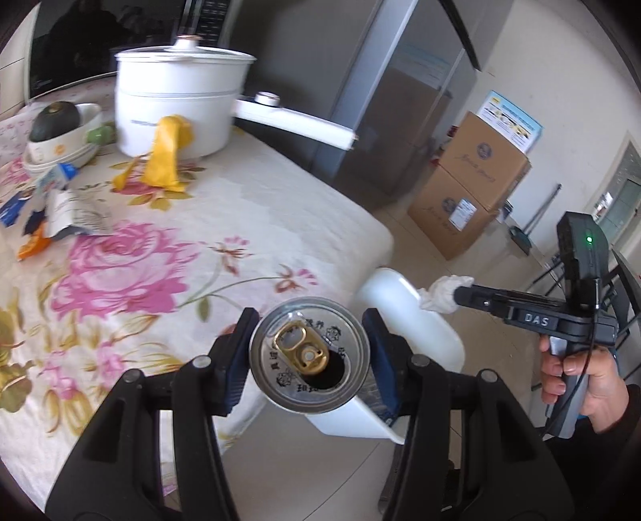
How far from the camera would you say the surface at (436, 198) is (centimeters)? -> 98.0cm.
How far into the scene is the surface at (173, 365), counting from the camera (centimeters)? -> 15.9cm.
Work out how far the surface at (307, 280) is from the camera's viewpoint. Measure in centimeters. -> 26.4cm.
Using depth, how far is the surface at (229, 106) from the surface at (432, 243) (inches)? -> 40.0in.
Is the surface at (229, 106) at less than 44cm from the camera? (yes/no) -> Yes.
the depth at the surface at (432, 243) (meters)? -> 1.039m.
